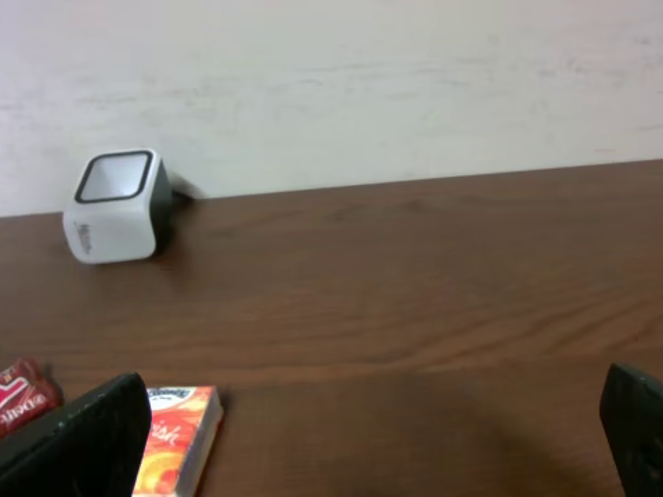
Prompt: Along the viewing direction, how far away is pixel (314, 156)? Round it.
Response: Approximately 59 cm.

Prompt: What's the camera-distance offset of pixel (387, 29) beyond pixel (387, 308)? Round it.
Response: Approximately 13 cm.

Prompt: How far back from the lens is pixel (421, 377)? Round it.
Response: Approximately 31 cm.

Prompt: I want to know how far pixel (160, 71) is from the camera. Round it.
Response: Approximately 54 cm.

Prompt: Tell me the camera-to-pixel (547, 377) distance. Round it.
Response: Approximately 30 cm.

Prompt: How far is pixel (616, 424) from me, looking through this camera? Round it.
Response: Approximately 9 cm.

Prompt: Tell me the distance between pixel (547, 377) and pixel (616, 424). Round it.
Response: Approximately 24 cm.

